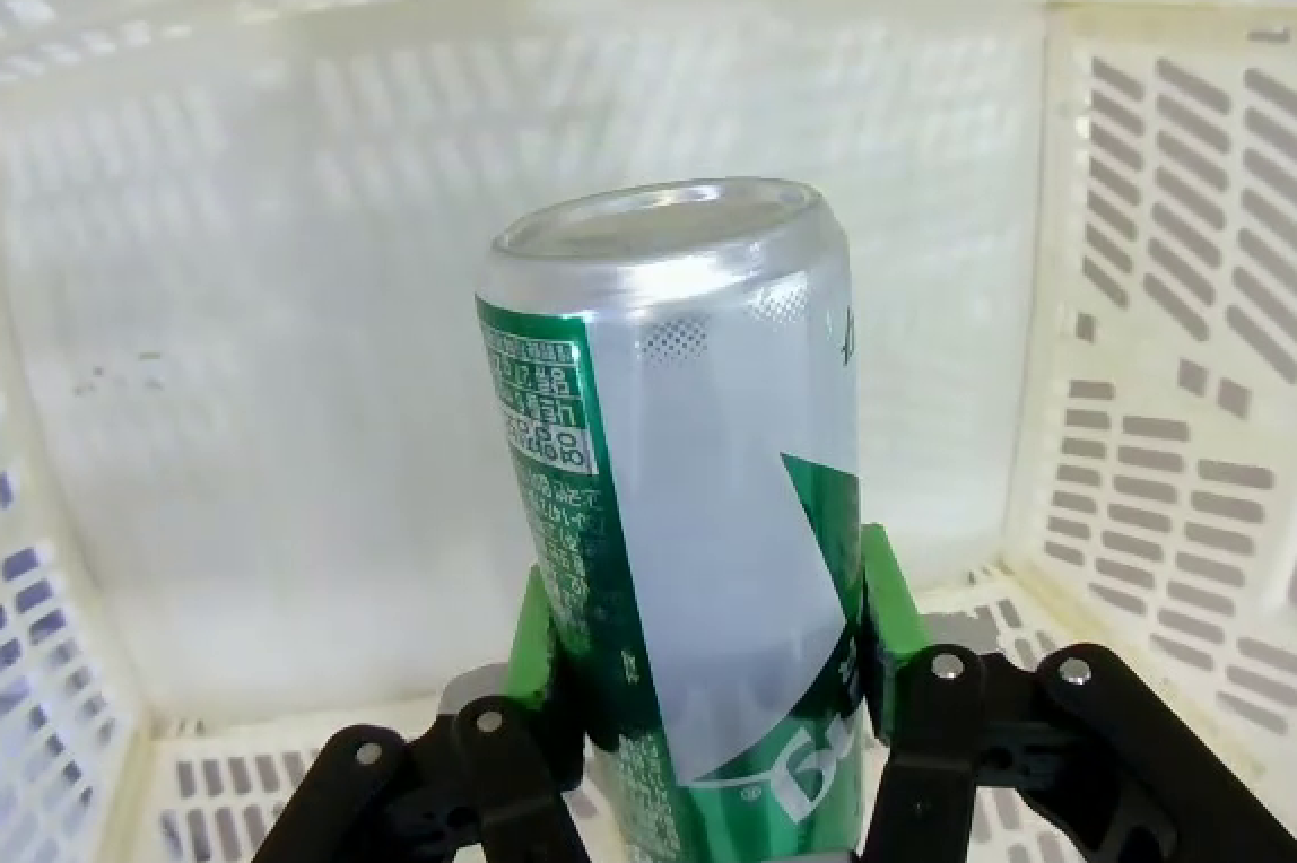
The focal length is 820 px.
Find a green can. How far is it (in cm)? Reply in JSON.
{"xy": [669, 498], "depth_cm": 10.0}
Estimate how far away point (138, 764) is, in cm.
22.5
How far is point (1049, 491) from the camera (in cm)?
30.1
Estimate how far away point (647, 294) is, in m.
0.092
